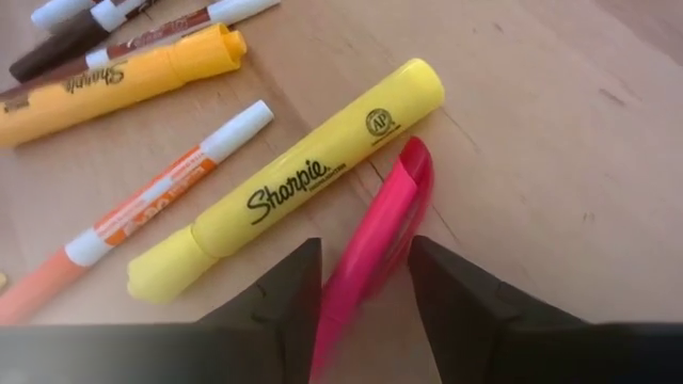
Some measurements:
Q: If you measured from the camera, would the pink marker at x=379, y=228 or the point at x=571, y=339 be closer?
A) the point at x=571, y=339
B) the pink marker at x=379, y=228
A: A
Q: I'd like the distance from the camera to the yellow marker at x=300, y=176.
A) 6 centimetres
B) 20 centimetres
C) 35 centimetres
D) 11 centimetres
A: D
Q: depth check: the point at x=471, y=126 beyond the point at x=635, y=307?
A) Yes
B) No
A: A
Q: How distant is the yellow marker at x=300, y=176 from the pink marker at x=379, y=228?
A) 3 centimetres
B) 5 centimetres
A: A
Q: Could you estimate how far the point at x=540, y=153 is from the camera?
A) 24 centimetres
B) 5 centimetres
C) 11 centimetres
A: C
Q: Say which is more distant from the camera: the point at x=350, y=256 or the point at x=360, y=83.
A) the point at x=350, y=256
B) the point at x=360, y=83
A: B
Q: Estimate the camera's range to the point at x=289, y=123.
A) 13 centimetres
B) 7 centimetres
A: A
